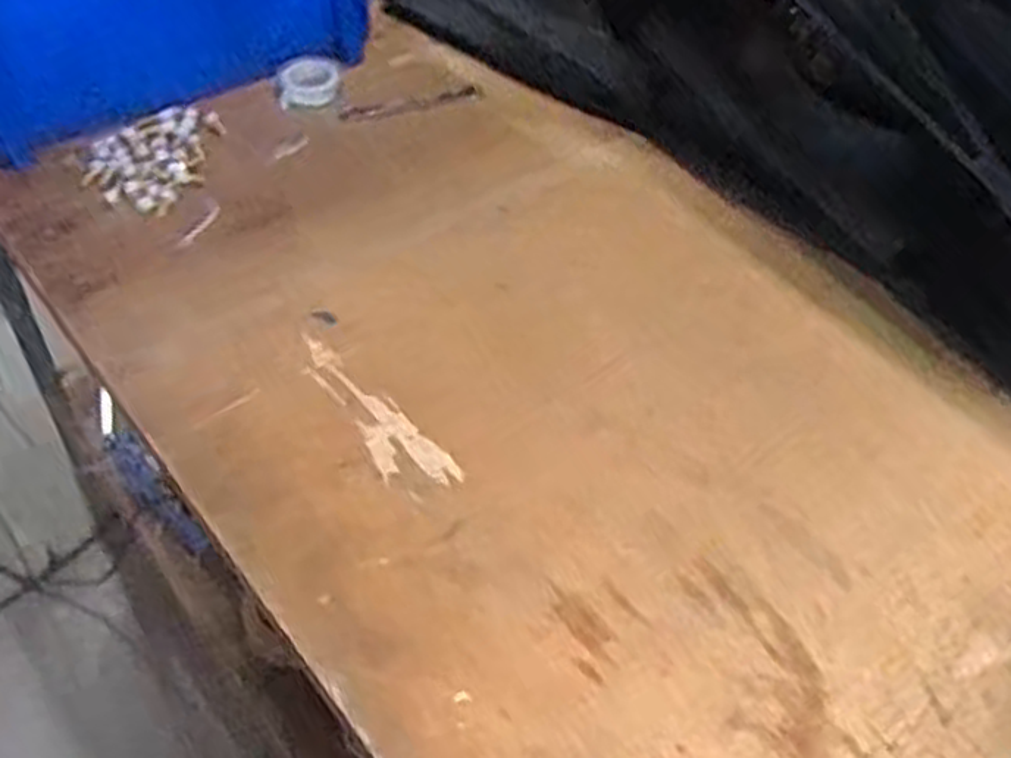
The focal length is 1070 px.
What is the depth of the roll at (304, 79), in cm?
96.1
